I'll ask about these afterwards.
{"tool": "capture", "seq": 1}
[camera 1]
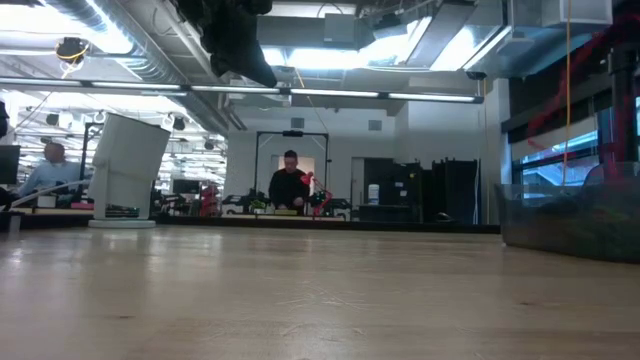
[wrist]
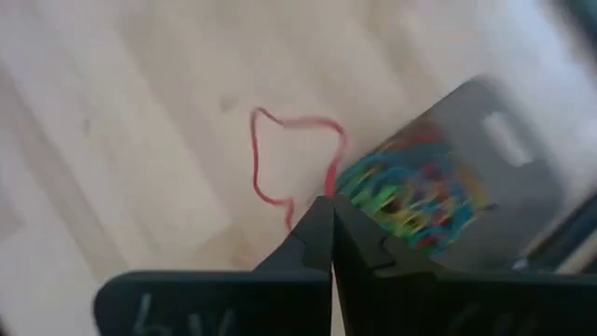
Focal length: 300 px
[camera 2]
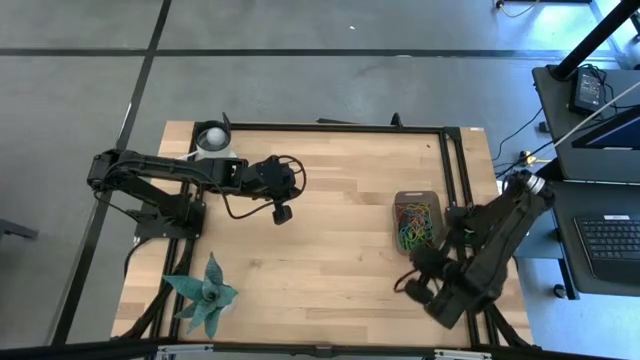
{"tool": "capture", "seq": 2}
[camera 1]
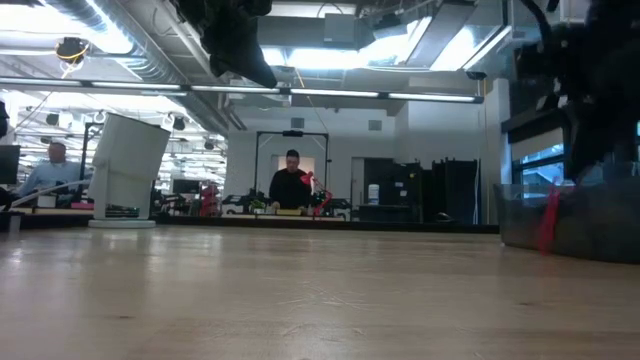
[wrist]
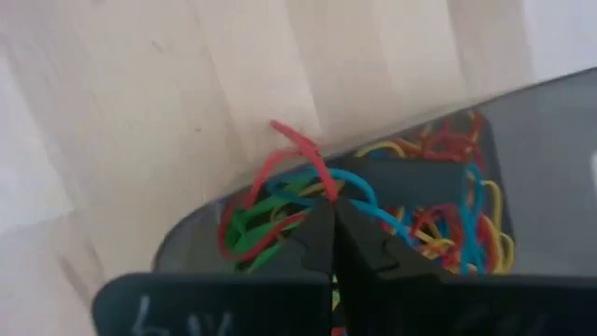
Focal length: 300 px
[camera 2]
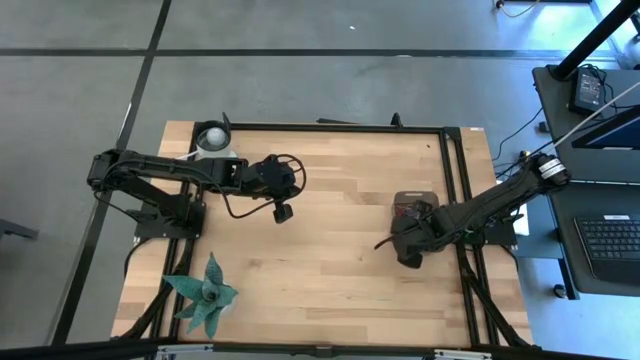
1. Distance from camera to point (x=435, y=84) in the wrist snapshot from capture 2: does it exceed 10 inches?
no
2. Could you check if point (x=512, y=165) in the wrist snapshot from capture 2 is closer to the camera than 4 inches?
no
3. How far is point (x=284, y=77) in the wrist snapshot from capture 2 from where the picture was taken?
The range from the camera to point (x=284, y=77) in the wrist snapshot from capture 2 is 6.6 inches.
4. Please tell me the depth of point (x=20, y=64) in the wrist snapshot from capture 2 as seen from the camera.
Point (x=20, y=64) in the wrist snapshot from capture 2 sits 5.8 inches from the camera.
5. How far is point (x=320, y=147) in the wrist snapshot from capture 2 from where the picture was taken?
The camera is separated from point (x=320, y=147) in the wrist snapshot from capture 2 by 6.8 inches.
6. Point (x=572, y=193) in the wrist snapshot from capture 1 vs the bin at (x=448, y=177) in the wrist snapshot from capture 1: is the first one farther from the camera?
yes
